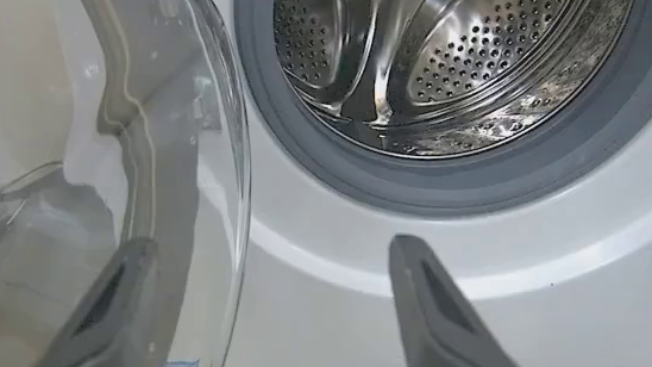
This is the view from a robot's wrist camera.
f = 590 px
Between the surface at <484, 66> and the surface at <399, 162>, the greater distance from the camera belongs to the surface at <484, 66>.
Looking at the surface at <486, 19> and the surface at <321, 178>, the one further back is the surface at <486, 19>.
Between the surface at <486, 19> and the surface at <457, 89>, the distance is 9.9 centimetres.
